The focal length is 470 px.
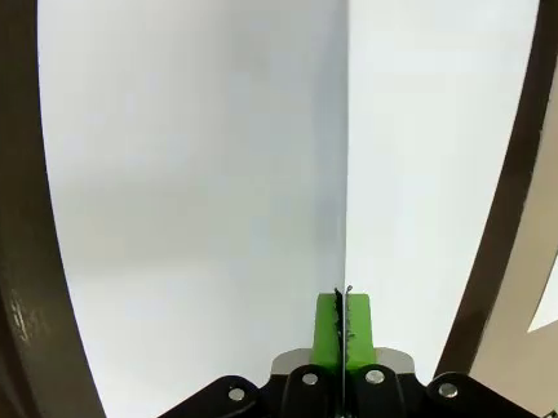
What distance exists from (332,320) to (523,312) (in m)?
0.293

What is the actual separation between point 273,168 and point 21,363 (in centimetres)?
14.9

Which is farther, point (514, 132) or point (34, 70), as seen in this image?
point (514, 132)

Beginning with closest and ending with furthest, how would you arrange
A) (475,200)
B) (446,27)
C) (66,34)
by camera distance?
(66,34), (446,27), (475,200)

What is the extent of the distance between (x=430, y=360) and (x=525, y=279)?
0.104m

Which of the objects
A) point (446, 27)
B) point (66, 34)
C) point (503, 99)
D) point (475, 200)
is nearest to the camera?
point (66, 34)

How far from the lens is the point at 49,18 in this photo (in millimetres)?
140

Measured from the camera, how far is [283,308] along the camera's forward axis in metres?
0.232

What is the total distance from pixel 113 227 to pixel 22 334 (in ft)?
0.229

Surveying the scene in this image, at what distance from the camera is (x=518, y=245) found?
1.001 ft

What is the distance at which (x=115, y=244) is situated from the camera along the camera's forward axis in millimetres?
183

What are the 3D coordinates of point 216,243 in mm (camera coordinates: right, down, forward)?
(-27, 15, 202)

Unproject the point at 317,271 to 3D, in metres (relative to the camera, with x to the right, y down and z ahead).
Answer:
(0.019, 0.031, 0.231)

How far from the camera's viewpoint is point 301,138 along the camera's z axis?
197 millimetres

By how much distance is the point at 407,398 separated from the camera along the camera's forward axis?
0.106 meters

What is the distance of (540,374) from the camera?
430 mm

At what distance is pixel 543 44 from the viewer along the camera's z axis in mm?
209

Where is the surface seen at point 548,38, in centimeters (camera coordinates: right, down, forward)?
(14.2, -9.0, 20.6)

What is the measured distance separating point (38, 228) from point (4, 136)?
0.039m

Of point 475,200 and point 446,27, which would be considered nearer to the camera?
point 446,27

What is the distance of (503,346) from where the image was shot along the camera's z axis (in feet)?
1.177

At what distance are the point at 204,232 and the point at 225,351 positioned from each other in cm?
7.0

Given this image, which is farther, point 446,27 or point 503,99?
point 503,99
